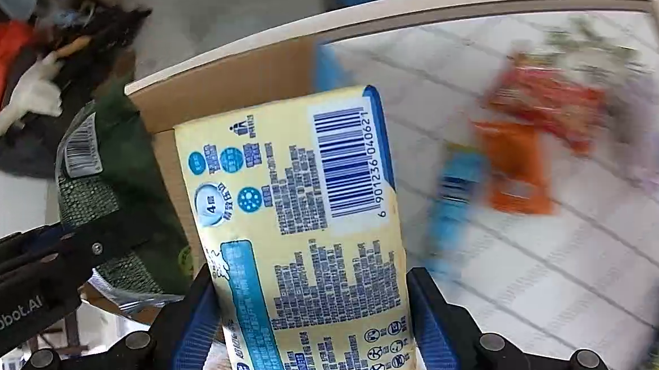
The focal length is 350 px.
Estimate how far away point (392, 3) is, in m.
0.362
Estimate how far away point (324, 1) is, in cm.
77.3
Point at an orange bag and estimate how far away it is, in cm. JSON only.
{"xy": [514, 164], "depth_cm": 26.0}
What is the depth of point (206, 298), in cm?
10.2
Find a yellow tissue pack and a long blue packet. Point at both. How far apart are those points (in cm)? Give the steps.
Yellow tissue pack: pixel (306, 227), depth ≈ 10.6 cm
Long blue packet: pixel (453, 203), depth ≈ 29.3 cm
Difference across the image ≈ 12.7 cm
Depth difference = 29.3 − 10.6 = 18.7 cm
Straight-line distance = √(difference across the image² + depth difference²) = √(12.7² + 18.7²) = 22.6 cm
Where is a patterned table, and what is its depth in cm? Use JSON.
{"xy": [543, 251], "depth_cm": 26.8}
